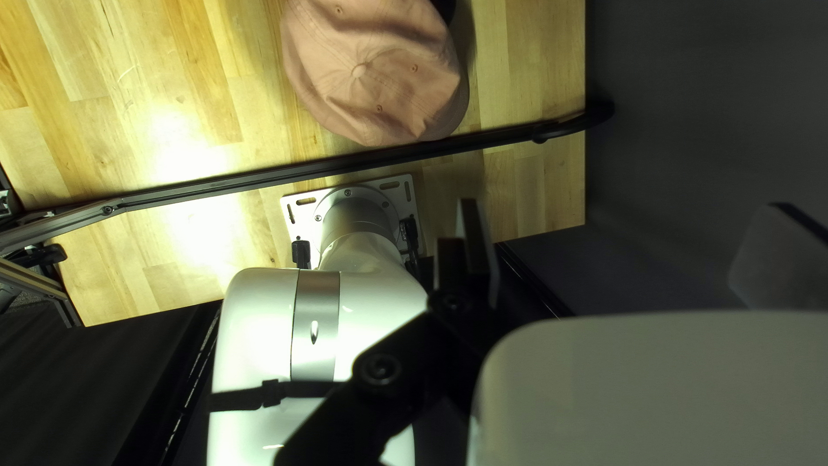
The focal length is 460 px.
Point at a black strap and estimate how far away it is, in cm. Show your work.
Pixel: (239, 400)
Opposite edges: (210, 404), (332, 381)
Apparent size = √((332 - 210)² + (404 - 381)²) = 124 px
Real size ≈ 9.6 cm
Distance from the camera = focal length · real size / apparent size = 460 · 9.6 / 124 = 35.6 cm
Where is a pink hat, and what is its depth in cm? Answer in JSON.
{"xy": [369, 55], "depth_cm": 44.2}
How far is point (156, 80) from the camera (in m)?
0.565
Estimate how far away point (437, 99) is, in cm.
52.0
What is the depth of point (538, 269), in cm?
102.3
